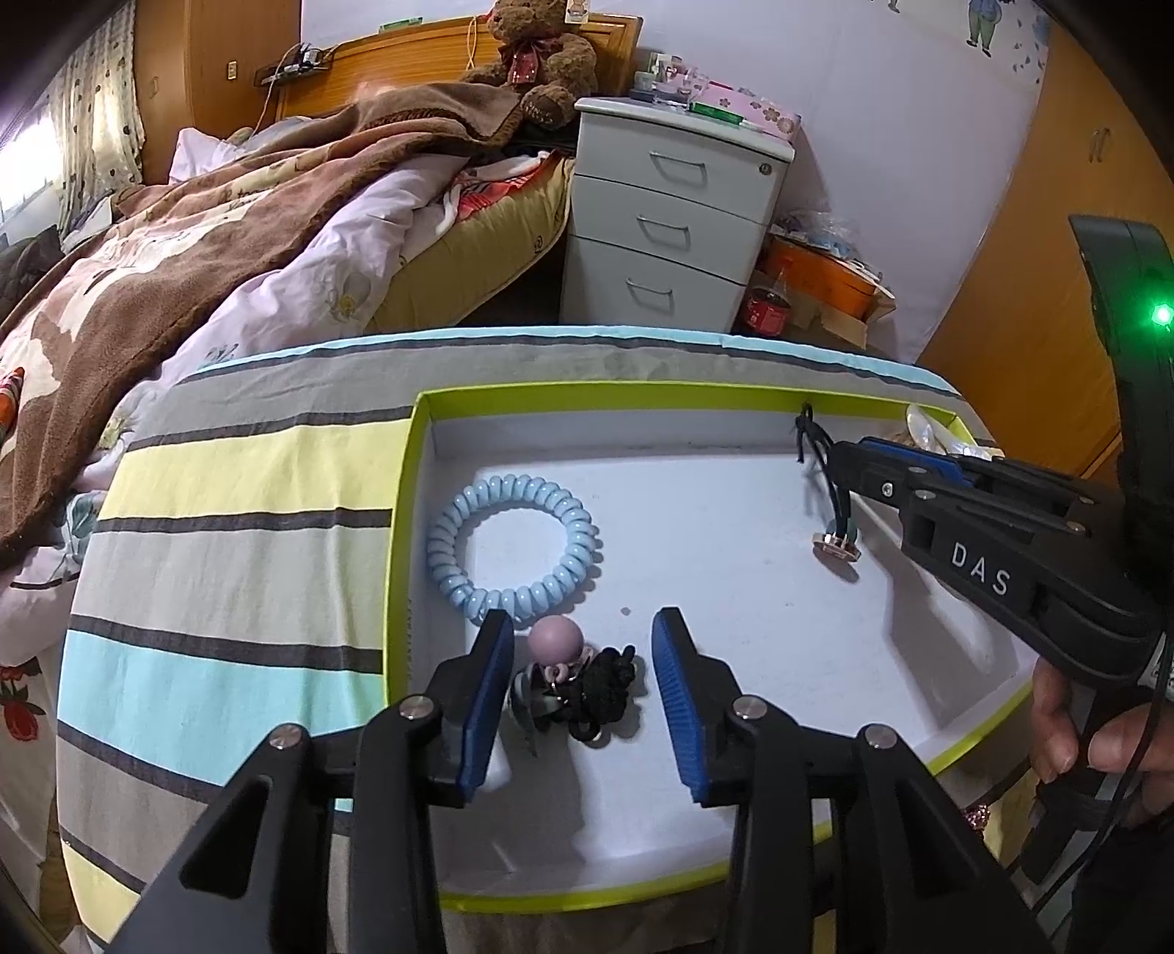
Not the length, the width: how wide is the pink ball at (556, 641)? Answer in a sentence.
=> It measures about 1.4 cm.
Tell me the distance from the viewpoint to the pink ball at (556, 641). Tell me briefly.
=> 11.1 cm or so.
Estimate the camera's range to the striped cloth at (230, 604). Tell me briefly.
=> Estimated at 12.2 cm.
